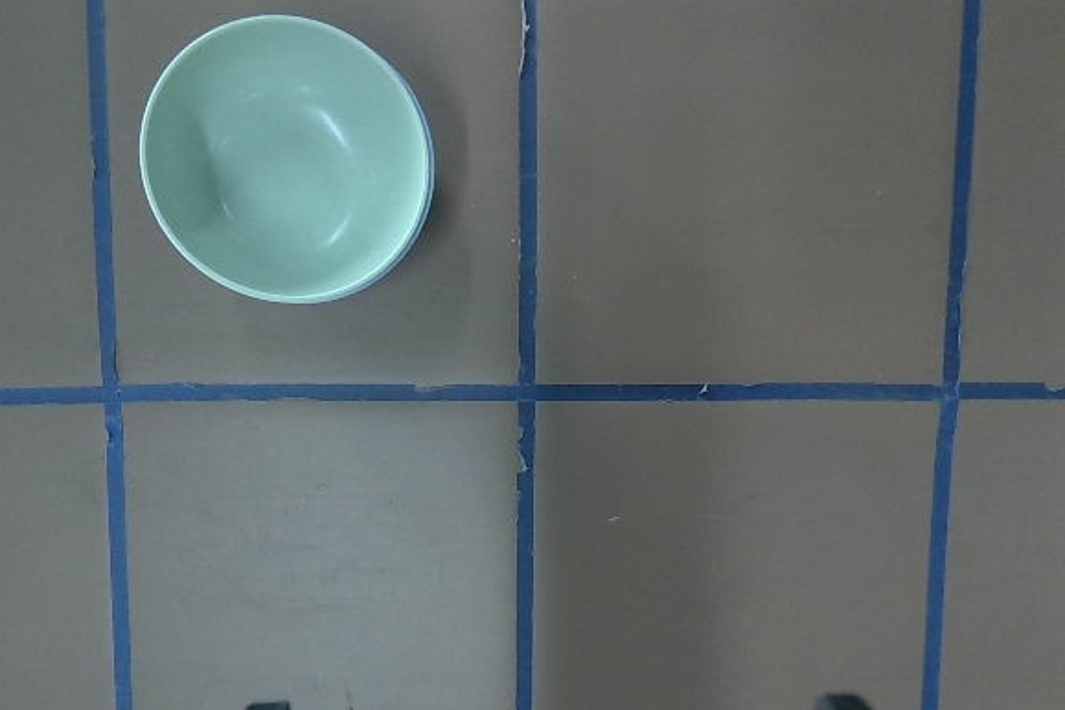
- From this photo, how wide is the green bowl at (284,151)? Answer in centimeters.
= 14.1
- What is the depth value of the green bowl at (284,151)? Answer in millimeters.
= 464
